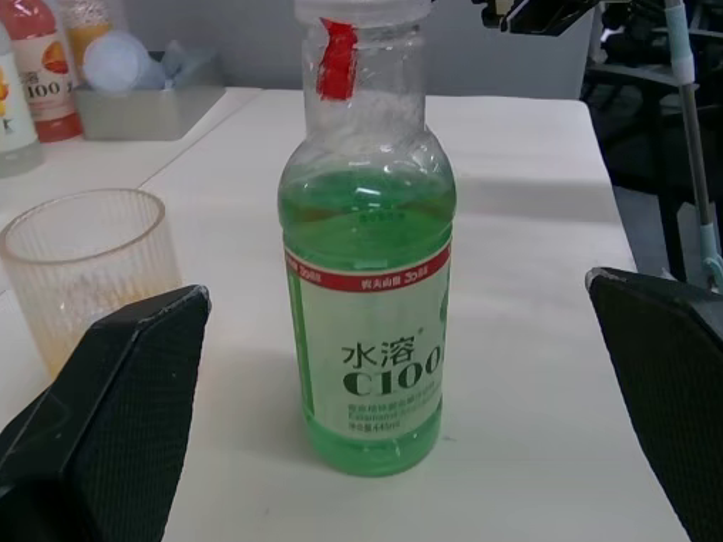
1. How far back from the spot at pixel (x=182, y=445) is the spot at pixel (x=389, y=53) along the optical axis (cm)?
7.6
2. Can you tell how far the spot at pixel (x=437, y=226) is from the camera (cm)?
18.2
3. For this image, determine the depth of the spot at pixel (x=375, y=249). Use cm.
17.6
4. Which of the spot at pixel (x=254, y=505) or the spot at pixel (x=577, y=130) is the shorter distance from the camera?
spot at pixel (x=254, y=505)
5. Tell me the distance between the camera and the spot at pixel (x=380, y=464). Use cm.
22.6
